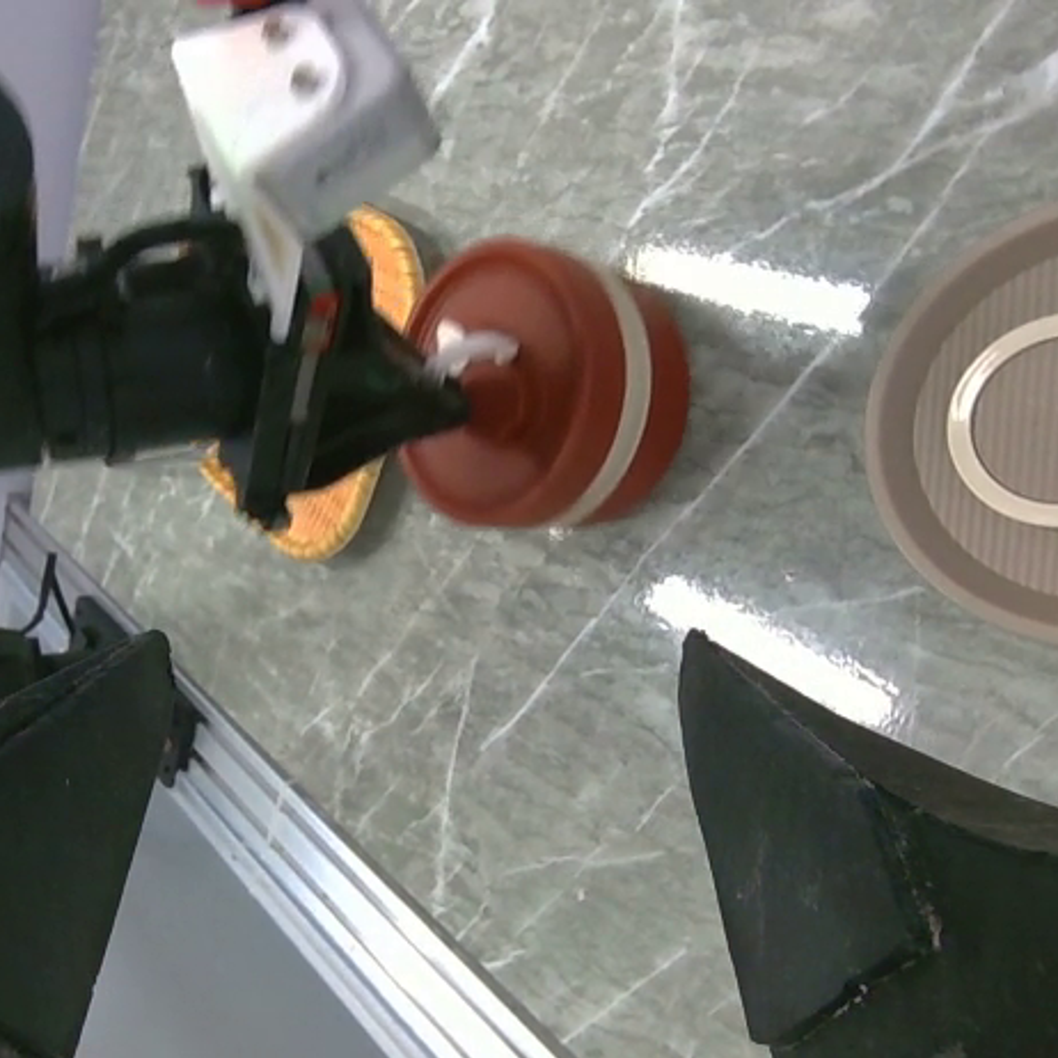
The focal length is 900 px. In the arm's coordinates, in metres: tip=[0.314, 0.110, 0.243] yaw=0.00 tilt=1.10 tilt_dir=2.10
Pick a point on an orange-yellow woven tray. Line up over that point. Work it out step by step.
Orange-yellow woven tray: pixel (330, 514)
Going straight down, the gripper lands at: (910, 601)
Error right in the picture ≈ -0.299 m
Error up in the picture ≈ 0.037 m
Picture right, in the arm's axes = (cos(yaw), sin(yaw)) = (cos(0.00), sin(0.00)) = (1.000, 0.000)
Picture up, in the arm's axes = (-sin(yaw), cos(yaw)) = (0.000, 1.000)
Move = error right * picture right + error up * picture up = -0.299 * (1.000, 0.000) + 0.037 * (0.000, 1.000) = (-0.299, 0.037) m
Target = tip + move = (0.314, 0.110) + (-0.299, 0.037) = (0.015, 0.147) m
Length of the move = sqrt((-0.299)^2 + 0.037^2) = 0.301 m
Lined up before the move (within 0.02 m)? 0.301 >= 0.02, so no
